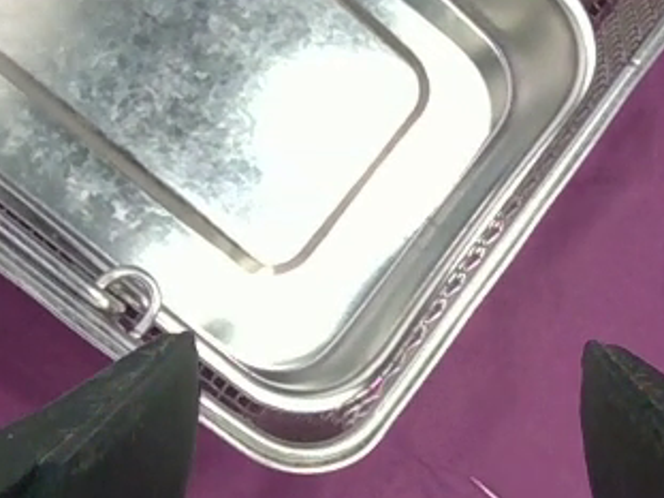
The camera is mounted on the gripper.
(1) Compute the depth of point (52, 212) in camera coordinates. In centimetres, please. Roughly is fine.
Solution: Close to 29 centimetres.
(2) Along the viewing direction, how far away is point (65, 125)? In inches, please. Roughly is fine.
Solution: The depth is 11 inches.
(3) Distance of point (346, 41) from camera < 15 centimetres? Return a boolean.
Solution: False
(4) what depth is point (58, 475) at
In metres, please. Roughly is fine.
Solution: Roughly 0.09 metres from the viewpoint.
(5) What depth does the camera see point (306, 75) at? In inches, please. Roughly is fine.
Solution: 12 inches.
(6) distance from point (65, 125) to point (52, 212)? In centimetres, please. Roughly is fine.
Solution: They're about 3 centimetres apart.
